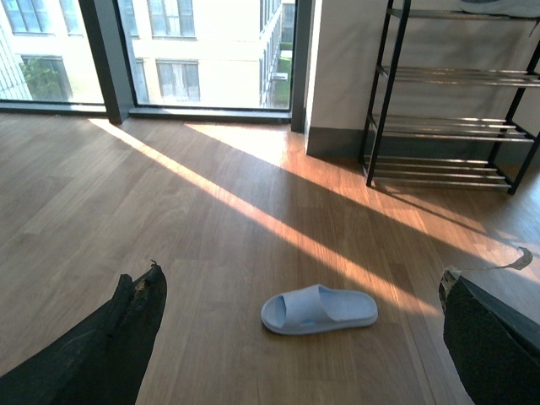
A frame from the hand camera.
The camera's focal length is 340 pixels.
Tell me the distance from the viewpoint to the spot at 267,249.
856 mm
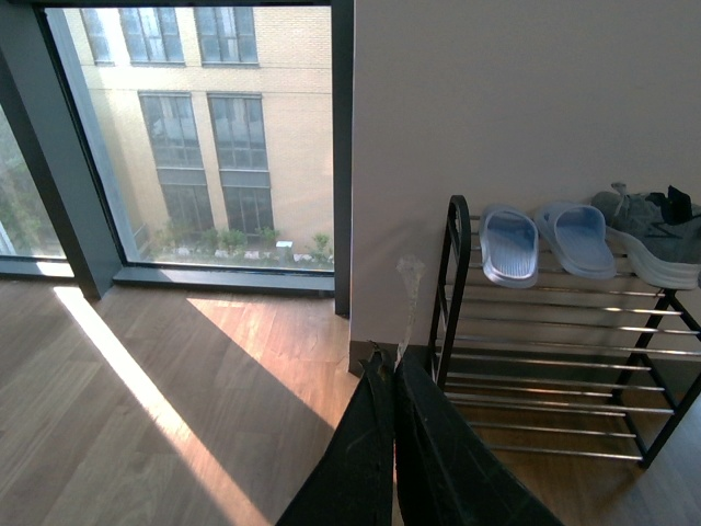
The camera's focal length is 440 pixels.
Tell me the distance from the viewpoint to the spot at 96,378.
1138 mm
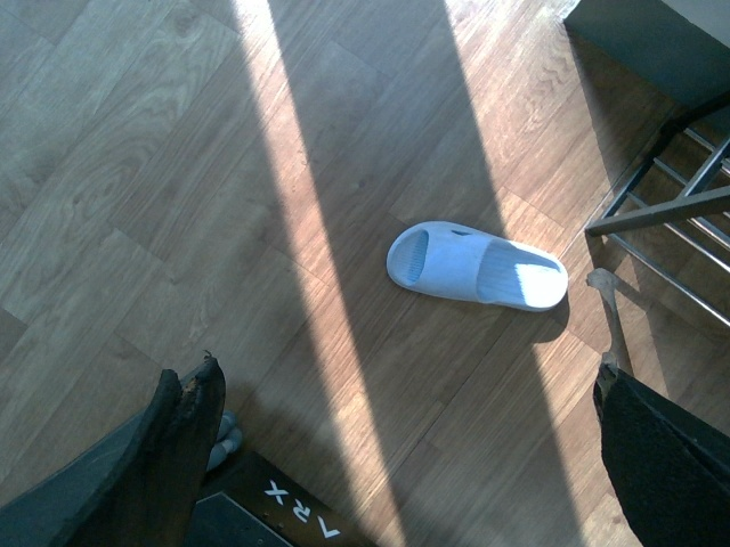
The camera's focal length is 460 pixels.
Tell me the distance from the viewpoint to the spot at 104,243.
611 mm
